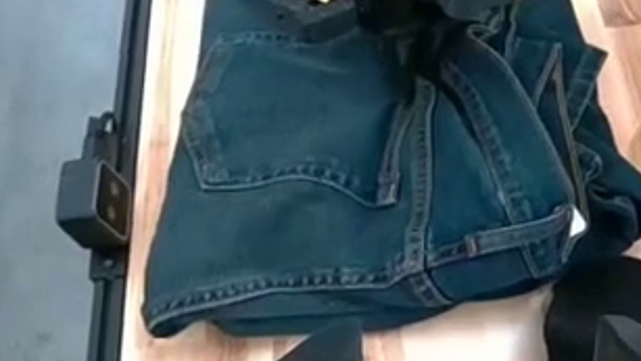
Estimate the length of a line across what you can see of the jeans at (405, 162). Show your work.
True size ~ 30.2 cm
Edges: (173, 157), (631, 168)
Size in the image = sqrt((631 - 173)**2 + (168 - 157)**2) = 458 px
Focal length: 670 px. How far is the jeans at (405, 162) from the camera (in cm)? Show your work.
Distance = focal length * true size / size in the image = 670 * 30.2 / 458 = 44.2 cm
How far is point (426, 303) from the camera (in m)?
0.401
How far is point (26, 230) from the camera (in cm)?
146.0
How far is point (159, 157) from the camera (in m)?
0.517
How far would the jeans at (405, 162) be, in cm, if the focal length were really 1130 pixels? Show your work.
Distance = focal length * true size / size in the image = 1130 * 30.2 / 458 = 74.5 cm
